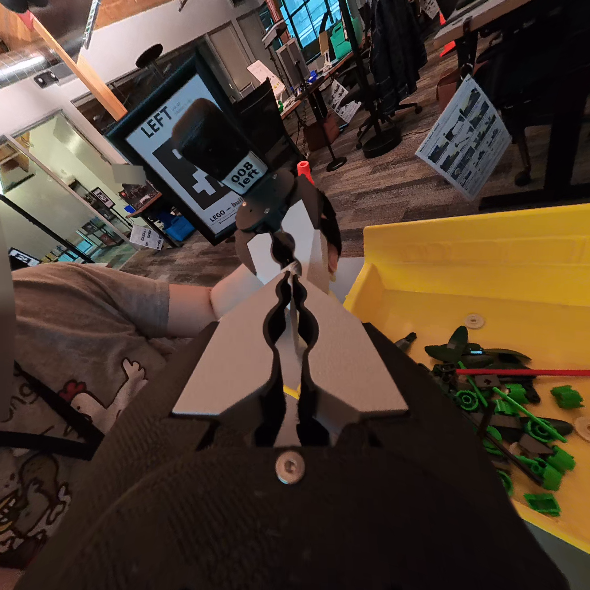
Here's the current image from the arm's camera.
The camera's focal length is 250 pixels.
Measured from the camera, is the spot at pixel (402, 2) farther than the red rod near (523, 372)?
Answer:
yes
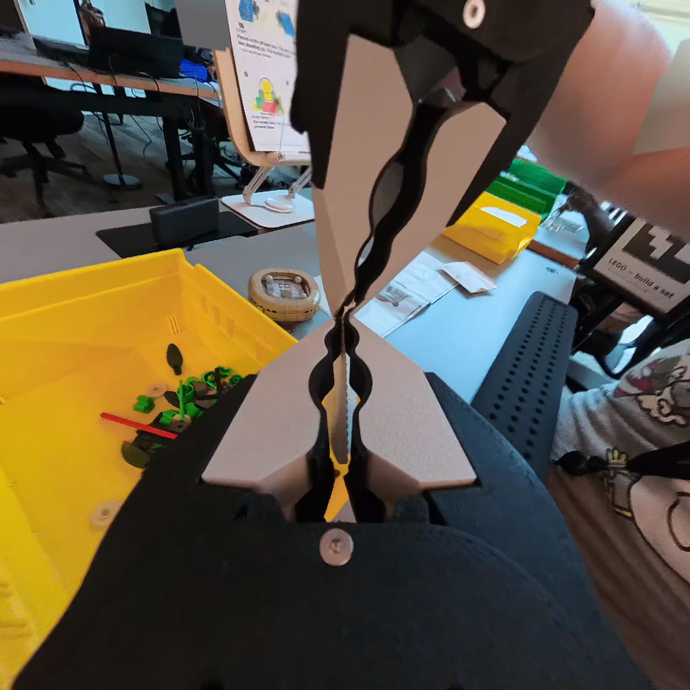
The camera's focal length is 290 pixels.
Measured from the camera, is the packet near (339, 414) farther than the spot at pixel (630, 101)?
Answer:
no
